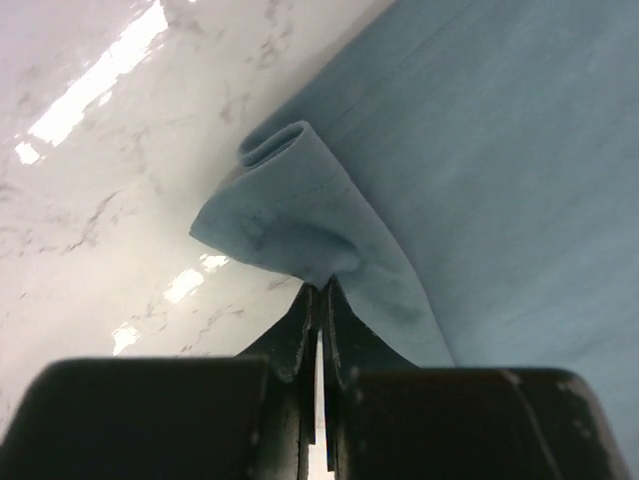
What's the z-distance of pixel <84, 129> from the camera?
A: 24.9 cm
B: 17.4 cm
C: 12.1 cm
C
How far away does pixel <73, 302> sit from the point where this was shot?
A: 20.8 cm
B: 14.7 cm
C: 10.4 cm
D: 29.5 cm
B
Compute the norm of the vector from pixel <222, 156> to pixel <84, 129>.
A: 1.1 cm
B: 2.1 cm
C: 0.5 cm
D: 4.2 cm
D
